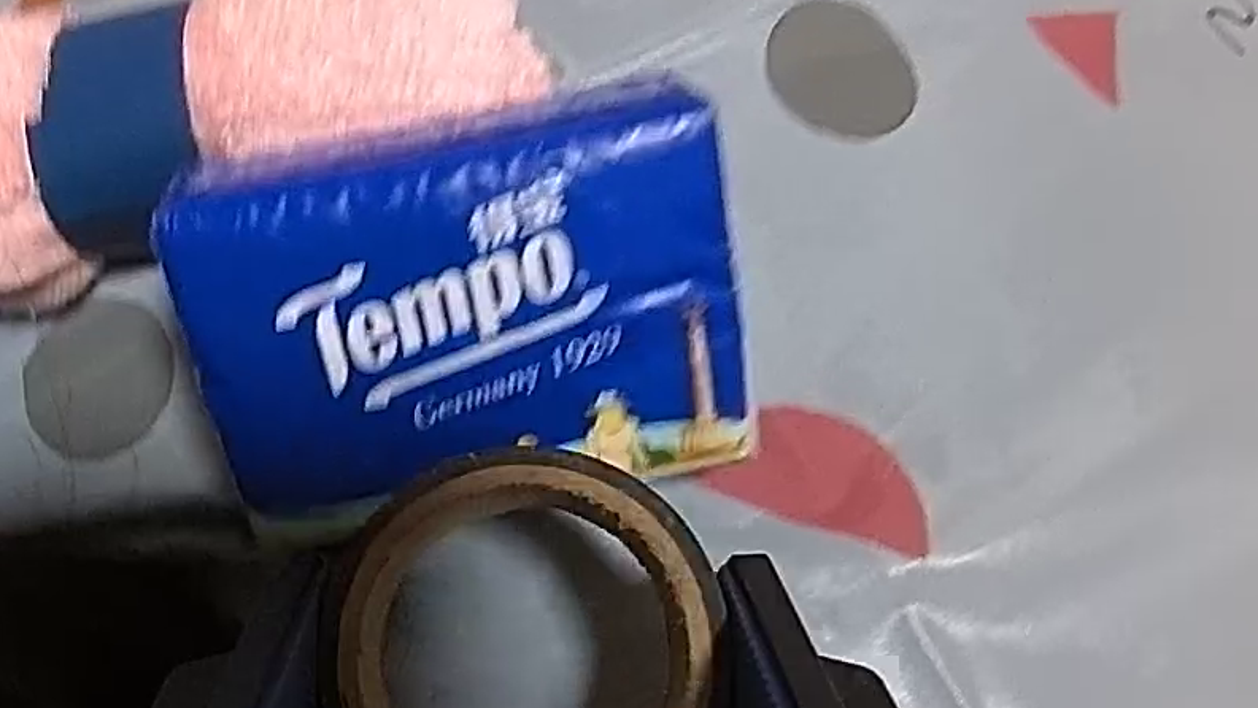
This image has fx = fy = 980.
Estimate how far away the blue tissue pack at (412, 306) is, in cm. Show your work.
True size: about 6.9 cm
Edges: (183, 335), (733, 266)
Size in the image = sqrt((733 - 183)^2 + (335 - 266)^2) = 554 px
Depth = focal length * true size / size in the image = 980 * 6.9 / 554 = 12.2 cm
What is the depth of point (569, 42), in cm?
18.0
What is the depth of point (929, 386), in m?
0.15
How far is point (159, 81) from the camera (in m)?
0.14
